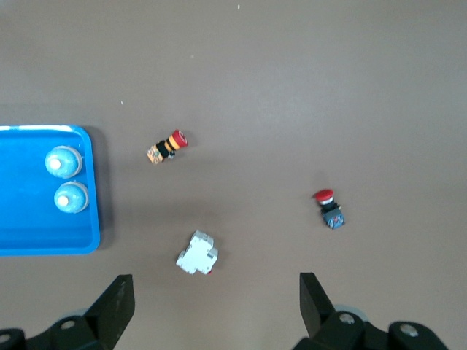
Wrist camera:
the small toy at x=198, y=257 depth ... 58 cm.
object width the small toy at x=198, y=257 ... 6 cm.
